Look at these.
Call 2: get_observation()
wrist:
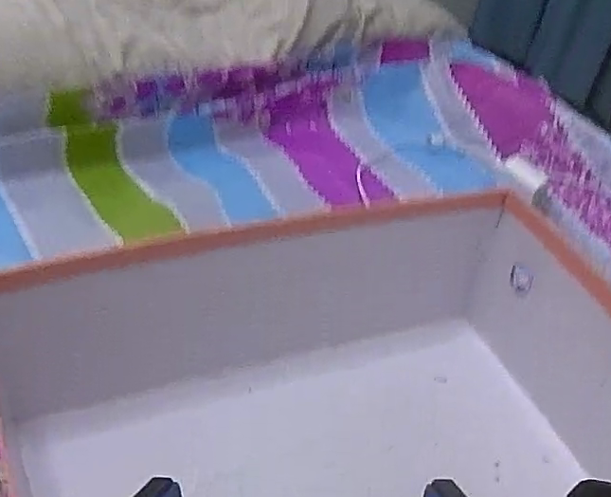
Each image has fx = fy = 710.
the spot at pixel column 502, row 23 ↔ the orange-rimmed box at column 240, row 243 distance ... 220.3 cm
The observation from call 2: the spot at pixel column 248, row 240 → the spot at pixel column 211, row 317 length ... 5.5 cm
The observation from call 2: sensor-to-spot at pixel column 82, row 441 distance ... 38.8 cm
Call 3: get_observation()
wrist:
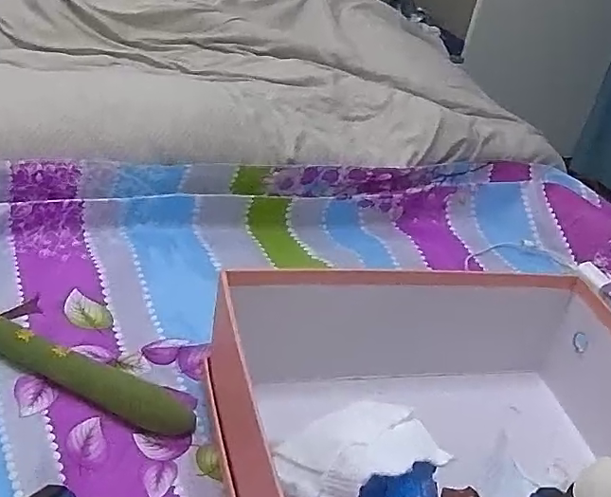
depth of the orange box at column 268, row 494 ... 37.7 cm
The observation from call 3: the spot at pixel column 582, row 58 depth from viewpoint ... 229.4 cm
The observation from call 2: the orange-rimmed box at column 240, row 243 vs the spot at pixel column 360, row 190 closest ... The orange-rimmed box at column 240, row 243
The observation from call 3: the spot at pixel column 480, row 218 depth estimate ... 90.5 cm
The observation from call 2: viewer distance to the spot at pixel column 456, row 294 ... 49.9 cm
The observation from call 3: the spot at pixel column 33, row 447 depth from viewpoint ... 48.2 cm
